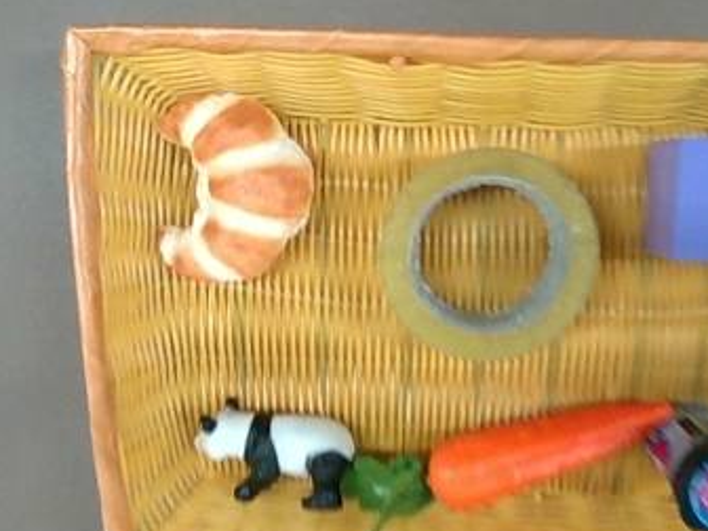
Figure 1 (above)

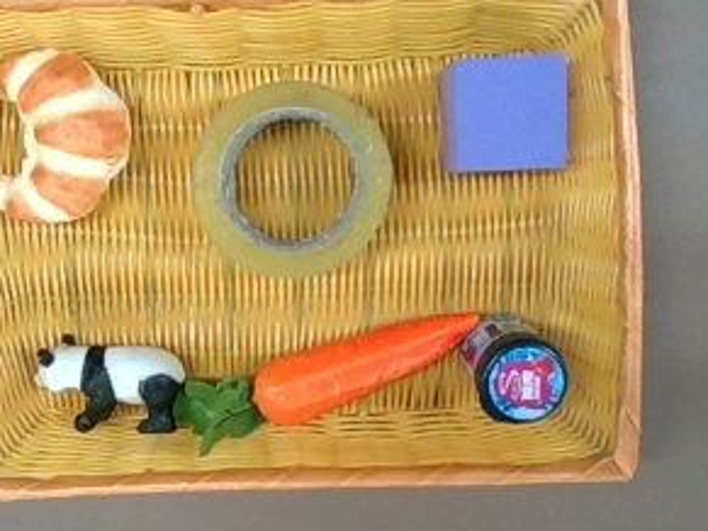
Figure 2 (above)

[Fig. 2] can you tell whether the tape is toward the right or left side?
Left.
